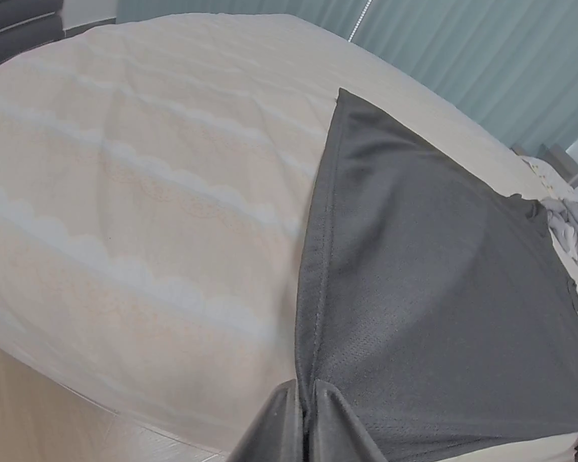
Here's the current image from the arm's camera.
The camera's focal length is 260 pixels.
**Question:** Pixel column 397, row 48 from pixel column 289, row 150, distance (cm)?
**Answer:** 152.4

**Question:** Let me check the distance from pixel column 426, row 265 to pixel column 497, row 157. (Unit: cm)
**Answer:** 89.4

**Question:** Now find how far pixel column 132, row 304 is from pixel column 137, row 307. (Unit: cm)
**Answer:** 0.3

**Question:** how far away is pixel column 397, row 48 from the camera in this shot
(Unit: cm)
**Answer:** 125.1

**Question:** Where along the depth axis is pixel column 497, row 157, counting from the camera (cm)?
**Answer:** 75.2

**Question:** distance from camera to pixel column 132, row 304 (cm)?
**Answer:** 11.5

